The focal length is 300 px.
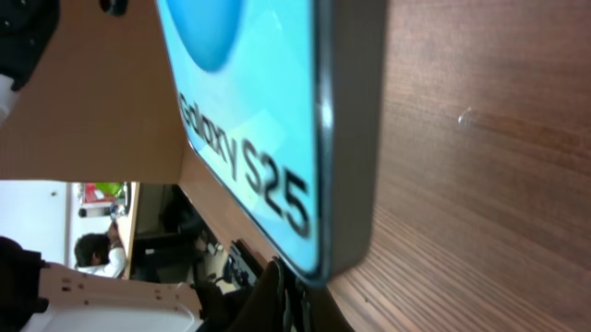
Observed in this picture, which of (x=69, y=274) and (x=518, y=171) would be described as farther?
(x=69, y=274)

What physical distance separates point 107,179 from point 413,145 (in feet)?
2.542

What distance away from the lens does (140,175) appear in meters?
0.835

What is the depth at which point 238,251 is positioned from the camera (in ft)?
1.906

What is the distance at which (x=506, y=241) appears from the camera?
0.853ft

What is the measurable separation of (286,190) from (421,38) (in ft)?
1.145

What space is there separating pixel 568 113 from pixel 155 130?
82.3cm

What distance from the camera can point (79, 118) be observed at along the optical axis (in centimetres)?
69.1

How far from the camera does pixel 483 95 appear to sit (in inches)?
10.87

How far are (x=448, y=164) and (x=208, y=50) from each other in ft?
0.991

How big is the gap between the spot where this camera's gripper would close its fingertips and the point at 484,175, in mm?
253

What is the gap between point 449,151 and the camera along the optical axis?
0.982 feet

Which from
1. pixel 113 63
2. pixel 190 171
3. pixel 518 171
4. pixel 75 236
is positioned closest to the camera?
pixel 518 171

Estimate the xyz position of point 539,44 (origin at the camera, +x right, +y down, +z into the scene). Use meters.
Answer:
(0.204, -0.100, 0.245)

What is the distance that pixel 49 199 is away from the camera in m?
2.268

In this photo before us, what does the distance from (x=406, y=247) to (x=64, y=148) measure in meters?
0.768

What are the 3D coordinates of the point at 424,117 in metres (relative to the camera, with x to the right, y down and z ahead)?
(0.141, -0.051, 0.320)

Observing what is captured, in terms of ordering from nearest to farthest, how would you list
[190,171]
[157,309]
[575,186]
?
[575,186]
[157,309]
[190,171]

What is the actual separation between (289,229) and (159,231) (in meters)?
2.819

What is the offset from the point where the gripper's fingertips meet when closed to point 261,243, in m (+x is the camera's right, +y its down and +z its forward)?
(-0.057, 0.112, 0.463)

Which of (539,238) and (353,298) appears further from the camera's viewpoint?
(353,298)

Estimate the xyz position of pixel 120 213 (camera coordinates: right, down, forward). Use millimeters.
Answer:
(-1230, 346, 2127)

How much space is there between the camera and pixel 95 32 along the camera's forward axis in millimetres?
644

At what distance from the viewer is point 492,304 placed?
26.7 cm

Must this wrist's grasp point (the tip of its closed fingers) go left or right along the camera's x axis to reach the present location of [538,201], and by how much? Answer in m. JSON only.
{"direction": "right", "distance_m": 0.202}

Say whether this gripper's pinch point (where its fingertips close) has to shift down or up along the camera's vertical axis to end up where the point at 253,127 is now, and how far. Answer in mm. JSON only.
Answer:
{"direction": "up", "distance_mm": 40}
